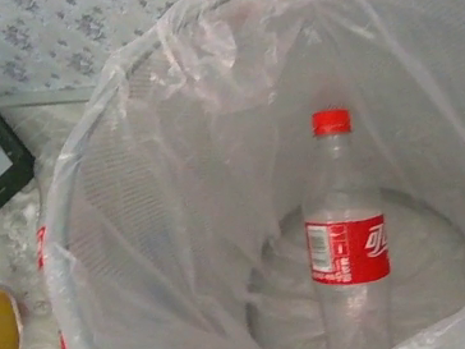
Input: A stop to keep the red-capped bottle at (345, 252) from being dragged toward the gripper should go on which side of the red-capped bottle at (345, 252), right or left, in the camera's view?
Output: left
Input: If the red-capped bottle at (345, 252) is the target, is a rightward correction in the camera view the wrong move?
Output: no
